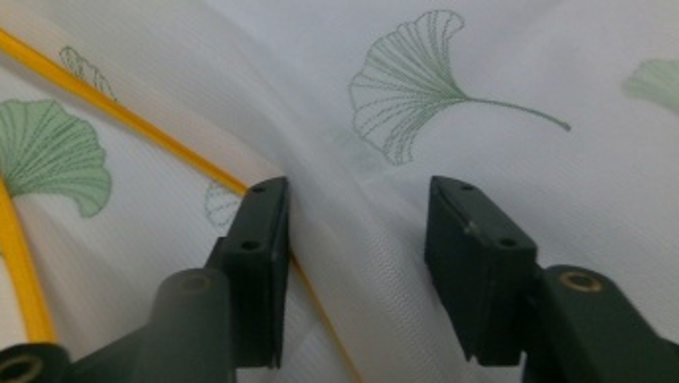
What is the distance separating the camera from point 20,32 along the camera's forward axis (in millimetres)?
134

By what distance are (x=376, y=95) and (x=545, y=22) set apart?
6.4 cm

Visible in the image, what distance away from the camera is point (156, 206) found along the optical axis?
11.1 cm

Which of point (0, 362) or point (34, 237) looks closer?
point (0, 362)

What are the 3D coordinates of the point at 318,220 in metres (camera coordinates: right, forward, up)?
(-0.005, 0.093, -0.006)

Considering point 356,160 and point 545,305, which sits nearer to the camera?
point 545,305

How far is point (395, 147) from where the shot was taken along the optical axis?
12.1 cm

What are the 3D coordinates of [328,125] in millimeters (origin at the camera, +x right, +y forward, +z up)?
(-3, 124, 19)

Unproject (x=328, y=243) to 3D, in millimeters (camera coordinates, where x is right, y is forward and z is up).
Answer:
(-2, 91, -11)

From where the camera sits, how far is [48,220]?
107mm

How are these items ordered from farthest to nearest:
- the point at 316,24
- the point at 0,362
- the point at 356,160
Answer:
1. the point at 316,24
2. the point at 356,160
3. the point at 0,362

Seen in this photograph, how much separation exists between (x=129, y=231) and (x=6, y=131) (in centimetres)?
5.5

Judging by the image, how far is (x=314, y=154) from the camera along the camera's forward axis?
9.9 cm

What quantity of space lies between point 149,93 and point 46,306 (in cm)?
5.5

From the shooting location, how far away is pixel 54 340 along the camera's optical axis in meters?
0.084

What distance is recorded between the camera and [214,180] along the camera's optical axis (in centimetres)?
10.0

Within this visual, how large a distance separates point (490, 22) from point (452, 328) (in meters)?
0.102

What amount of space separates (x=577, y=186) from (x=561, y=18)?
6.1 cm

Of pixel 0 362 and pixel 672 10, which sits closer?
pixel 0 362

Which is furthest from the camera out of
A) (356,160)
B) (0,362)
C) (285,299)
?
(356,160)

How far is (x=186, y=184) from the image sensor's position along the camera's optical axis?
10.5cm

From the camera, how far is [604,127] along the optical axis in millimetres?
126

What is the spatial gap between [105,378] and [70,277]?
52 mm
